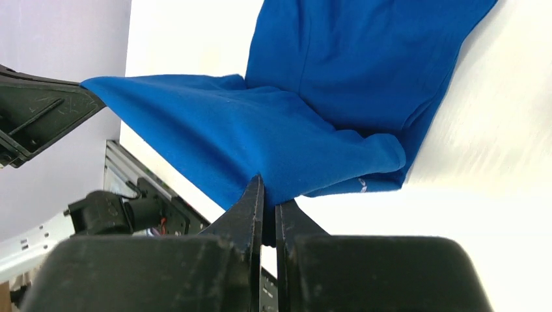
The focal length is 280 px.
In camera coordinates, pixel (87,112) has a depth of 25.1 cm.
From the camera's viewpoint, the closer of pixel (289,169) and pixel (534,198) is pixel (289,169).
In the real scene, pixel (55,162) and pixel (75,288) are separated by 83.4 cm, point to point.
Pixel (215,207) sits 45.5 cm from the camera.
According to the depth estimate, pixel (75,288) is 3.0 cm from the camera.
